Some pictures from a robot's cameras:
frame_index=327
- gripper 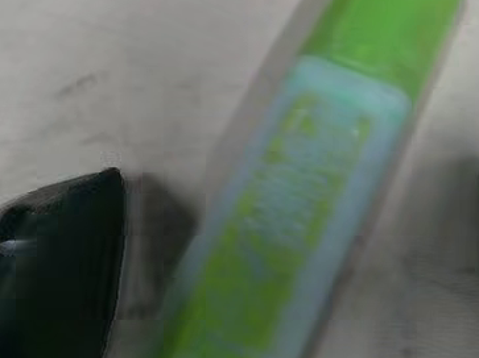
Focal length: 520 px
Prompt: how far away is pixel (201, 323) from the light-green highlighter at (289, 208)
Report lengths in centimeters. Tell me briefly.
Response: Just about 2.3 cm.

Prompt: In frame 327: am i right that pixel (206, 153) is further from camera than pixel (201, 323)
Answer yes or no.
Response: yes

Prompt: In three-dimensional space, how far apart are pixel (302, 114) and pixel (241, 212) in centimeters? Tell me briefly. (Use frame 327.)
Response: 2.2 cm or so.

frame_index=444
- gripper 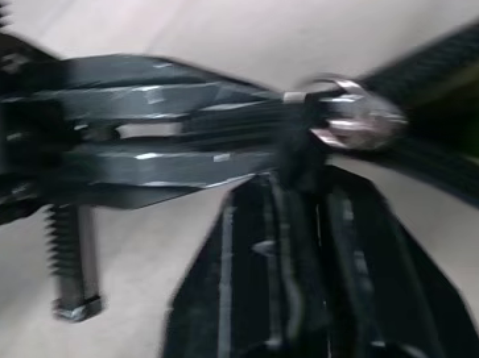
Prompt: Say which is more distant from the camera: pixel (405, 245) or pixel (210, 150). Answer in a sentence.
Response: I'd go with pixel (210, 150).

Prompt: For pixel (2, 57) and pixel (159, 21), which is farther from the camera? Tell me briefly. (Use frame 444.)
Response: Pixel (159, 21), by depth.

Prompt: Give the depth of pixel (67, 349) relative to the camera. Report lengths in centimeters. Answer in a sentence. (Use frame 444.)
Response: I'd say 22.5 cm.

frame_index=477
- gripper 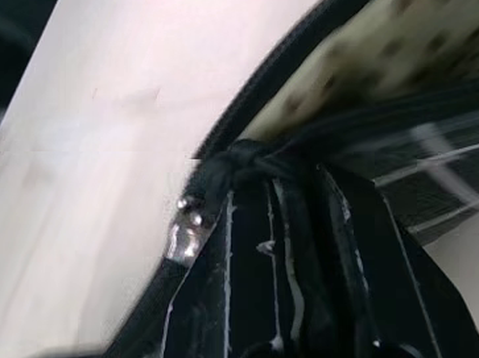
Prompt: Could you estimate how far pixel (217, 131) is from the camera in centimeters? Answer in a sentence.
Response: The depth is 8.7 cm.

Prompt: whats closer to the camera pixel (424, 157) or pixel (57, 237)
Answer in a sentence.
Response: I'd say pixel (424, 157).

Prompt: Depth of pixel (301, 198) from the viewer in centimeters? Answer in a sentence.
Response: It's roughly 7.6 cm from the lens.

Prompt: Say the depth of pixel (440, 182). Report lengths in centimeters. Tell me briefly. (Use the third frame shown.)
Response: Approximately 10.6 cm.

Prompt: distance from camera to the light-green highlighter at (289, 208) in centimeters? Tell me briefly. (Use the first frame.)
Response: Roughly 8.9 cm from the viewpoint.

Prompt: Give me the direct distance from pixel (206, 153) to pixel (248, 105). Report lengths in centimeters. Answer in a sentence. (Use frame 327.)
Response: The distance is about 1.4 cm.

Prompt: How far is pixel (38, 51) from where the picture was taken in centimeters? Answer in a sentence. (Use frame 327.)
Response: I'd say 12.4 cm.

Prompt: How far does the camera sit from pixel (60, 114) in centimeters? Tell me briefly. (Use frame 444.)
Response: Depth: 11.7 cm.

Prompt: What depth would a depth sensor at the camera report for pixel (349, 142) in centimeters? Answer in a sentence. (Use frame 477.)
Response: The camera is 8.5 cm from pixel (349, 142).

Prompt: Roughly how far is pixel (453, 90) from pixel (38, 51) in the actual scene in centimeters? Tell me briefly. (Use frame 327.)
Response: Somewhere around 9.6 cm.

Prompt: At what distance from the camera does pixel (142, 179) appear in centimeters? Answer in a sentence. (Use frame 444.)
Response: I'd say 11.4 cm.

